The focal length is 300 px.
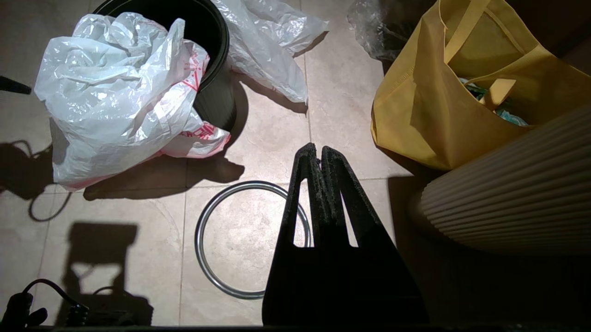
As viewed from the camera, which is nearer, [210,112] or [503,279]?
[210,112]

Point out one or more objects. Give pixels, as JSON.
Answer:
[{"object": "thin grey hoop", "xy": [217, 240]}]

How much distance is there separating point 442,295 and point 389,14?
69.2 centimetres

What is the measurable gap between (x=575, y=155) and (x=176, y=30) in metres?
0.510

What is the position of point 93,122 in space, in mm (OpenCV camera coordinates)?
(-285, -65, 416)

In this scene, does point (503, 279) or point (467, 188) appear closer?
point (467, 188)

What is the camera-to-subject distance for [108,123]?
416 millimetres

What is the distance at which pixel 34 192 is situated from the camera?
2.269 ft

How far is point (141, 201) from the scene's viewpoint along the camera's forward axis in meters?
0.690

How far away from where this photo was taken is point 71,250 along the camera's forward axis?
0.655 metres

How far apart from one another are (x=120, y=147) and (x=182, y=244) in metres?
0.305

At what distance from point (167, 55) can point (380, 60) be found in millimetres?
602

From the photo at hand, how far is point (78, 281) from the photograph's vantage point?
2.087 ft

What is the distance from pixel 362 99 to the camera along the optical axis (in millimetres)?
789

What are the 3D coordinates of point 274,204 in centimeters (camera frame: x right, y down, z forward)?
(-5.1, 8.4, 69.7)

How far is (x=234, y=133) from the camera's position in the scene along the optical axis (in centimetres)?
74.5

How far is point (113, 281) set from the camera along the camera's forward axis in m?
0.637

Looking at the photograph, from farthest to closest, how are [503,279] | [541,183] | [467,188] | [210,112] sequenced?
[503,279] → [210,112] → [467,188] → [541,183]
